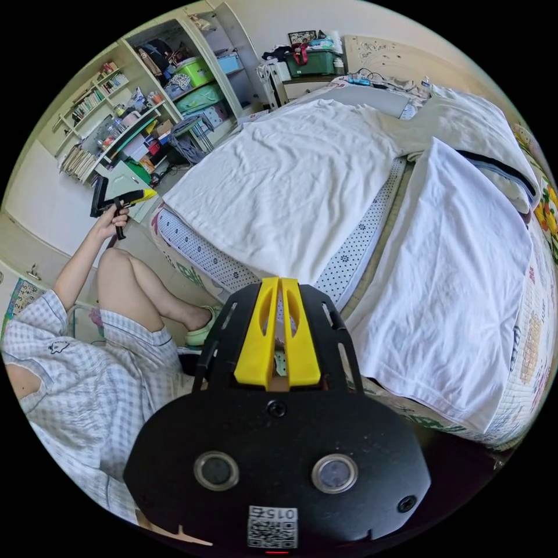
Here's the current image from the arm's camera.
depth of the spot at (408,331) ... 18.5 cm.
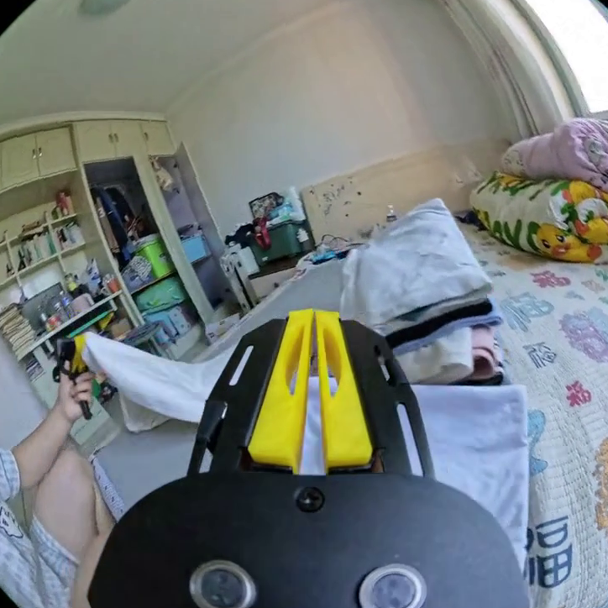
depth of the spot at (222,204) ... 322.5 cm.
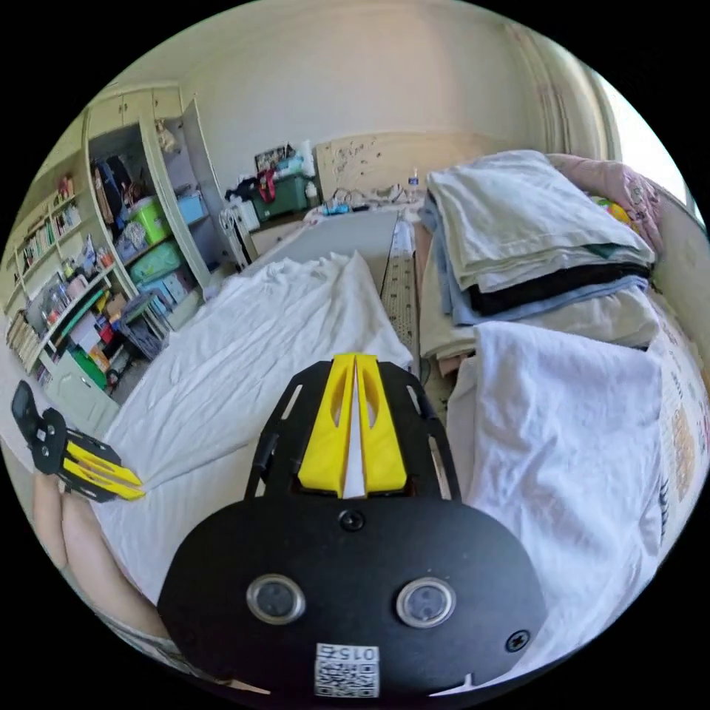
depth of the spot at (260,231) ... 175.3 cm.
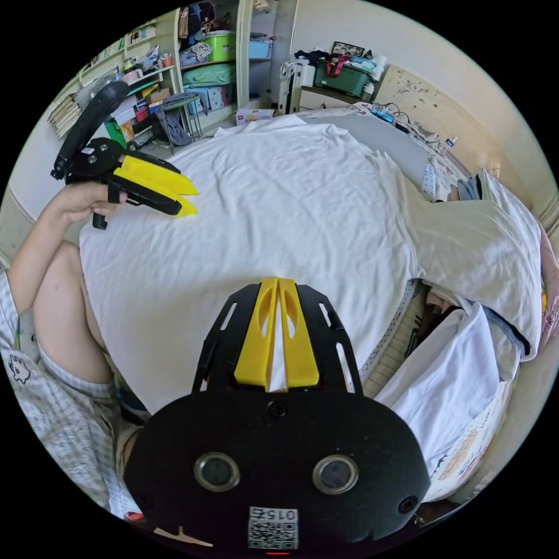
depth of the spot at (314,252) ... 26.0 cm.
